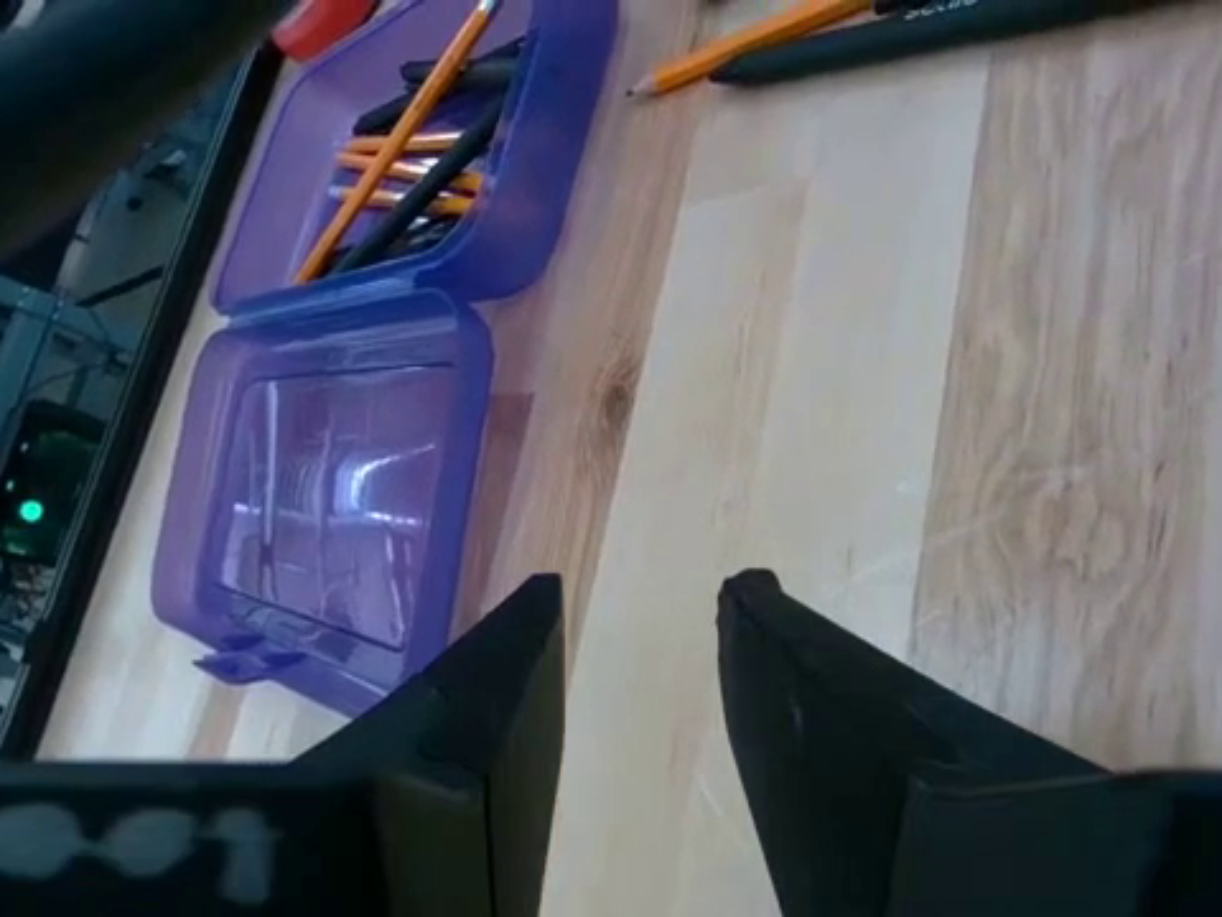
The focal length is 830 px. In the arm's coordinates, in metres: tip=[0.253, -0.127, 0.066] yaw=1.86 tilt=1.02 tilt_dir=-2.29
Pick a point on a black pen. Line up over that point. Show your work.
Black pen: pixel (772, 67)
Where the gripper would land: (888, 698)
Error right in the picture ≈ 0.000 m
Error up in the picture ≈ 0.176 m
Picture right, in the arm's axes = (cos(yaw), sin(yaw)) = (cos(1.86), sin(1.86)) = (-0.285, 0.958)
Picture up, in the arm's axes = (-sin(yaw), cos(yaw)) = (-0.958, -0.285)
Move = error right × picture right + error up × picture up = 0.000 × (-0.285, 0.958) + 0.176 × (-0.958, -0.285) = (-0.169, -0.050) m
Target = tip + move = (0.253, -0.127) + (-0.169, -0.050) = (0.084, -0.177) m
Distance to move = √((-0.169)² + (-0.050)²) = 0.176 m
Lined up already (within 0.02 m)? 0.176 ≥ 0.02, so no
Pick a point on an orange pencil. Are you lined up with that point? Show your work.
Orange pencil: pixel (459, 49)
Where the gripper would land: (888, 698)
Error right in the picture ≈ -0.110 m
Error up in the picture ≈ 0.253 m
Picture right, in the arm's axes = (cos(yaw), sin(yaw)) = (cos(1.86), sin(1.86)) = (-0.285, 0.958)
Picture up, in the arm's axes = (-sin(yaw), cos(yaw)) = (-0.958, -0.285)
Move = error right × picture right + error up × picture up = -0.110 × (-0.285, 0.958) + 0.253 × (-0.958, -0.285) = (-0.211, -0.177) m
Target = tip + move = (0.253, -0.127) + (-0.211, -0.177) = (0.042, -0.304) m
Distance to move = √((-0.211)² + (-0.177)²) = 0.275 m
Lined up (within 0.02 m)? 0.275 ≥ 0.02, so no
